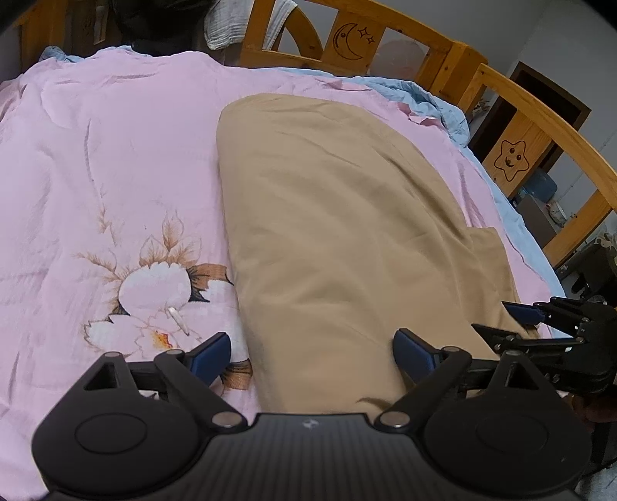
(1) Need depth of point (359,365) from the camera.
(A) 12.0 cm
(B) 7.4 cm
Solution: A
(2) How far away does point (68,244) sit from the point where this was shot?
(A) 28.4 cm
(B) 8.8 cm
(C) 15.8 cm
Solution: C
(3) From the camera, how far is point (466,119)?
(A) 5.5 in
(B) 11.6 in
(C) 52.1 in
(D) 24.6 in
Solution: D
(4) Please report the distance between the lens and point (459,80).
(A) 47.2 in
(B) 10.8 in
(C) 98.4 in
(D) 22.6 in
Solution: D
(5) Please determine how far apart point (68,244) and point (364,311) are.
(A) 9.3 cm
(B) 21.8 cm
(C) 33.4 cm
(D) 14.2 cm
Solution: B
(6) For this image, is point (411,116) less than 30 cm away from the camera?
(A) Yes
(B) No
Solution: B
